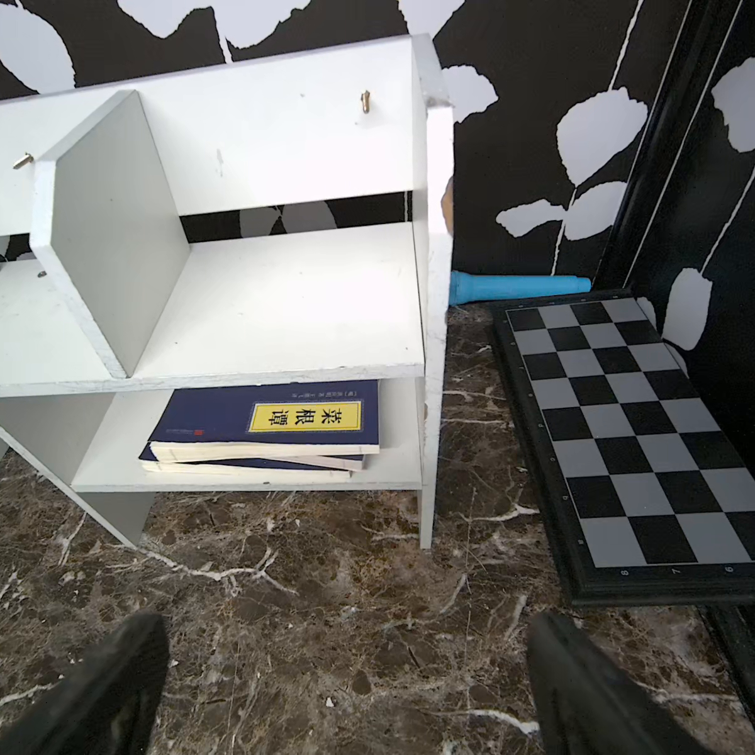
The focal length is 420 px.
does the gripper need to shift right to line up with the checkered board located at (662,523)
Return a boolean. true
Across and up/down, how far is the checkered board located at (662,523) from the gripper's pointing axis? right 27.9 centimeters, down 17.4 centimeters
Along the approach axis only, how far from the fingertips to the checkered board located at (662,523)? 22.1 centimeters
